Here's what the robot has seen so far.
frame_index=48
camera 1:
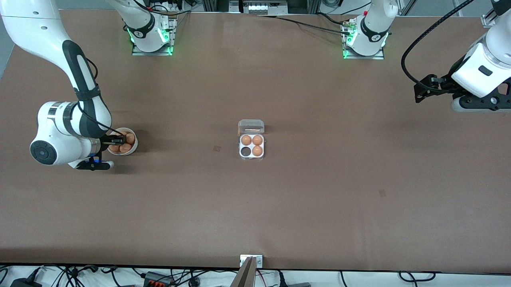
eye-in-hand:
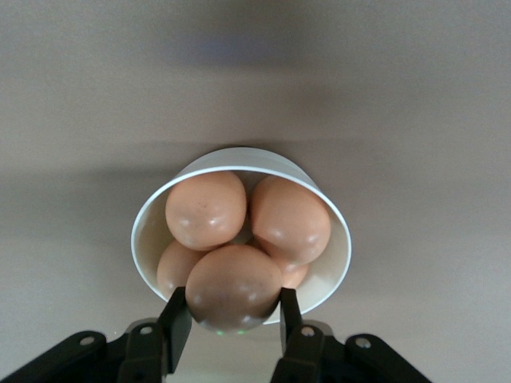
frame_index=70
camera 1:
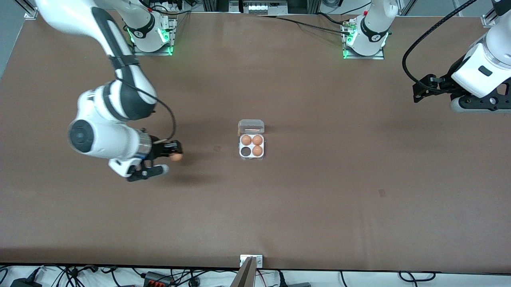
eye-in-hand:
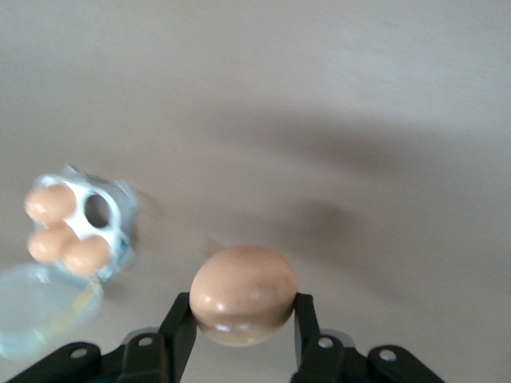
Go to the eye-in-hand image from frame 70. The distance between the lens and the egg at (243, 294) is 13.3 cm.
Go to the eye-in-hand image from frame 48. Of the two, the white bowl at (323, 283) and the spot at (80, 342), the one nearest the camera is the spot at (80, 342).
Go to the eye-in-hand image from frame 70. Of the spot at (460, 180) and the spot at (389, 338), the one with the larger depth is the spot at (389, 338).
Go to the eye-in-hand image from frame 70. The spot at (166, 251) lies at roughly 38.3 cm from the camera.
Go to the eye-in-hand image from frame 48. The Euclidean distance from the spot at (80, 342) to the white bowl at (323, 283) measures 13.2 cm.
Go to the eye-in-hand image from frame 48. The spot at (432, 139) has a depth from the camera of 17.7 cm.
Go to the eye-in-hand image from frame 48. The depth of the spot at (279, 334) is 28.4 cm.
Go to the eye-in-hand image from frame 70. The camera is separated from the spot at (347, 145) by 29.5 cm.
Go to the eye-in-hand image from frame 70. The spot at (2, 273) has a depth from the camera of 48.2 cm.
